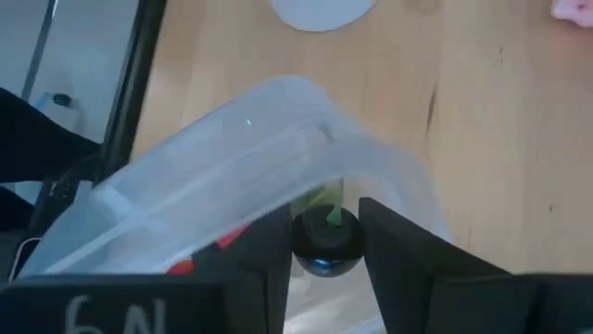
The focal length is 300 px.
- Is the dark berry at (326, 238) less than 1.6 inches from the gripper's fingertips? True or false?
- true
